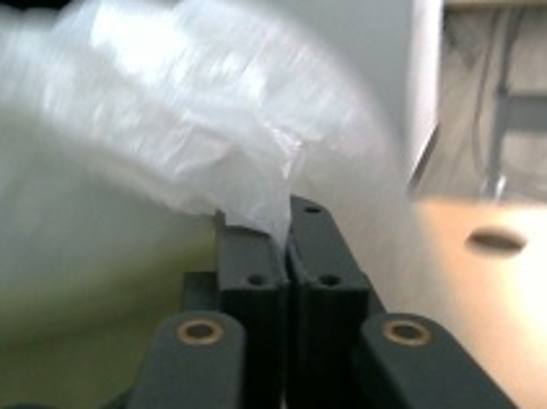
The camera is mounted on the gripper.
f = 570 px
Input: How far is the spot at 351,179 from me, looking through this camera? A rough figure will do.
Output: 6 inches
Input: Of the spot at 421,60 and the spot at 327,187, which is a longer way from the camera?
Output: The spot at 421,60
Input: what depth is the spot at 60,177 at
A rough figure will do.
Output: 6 inches
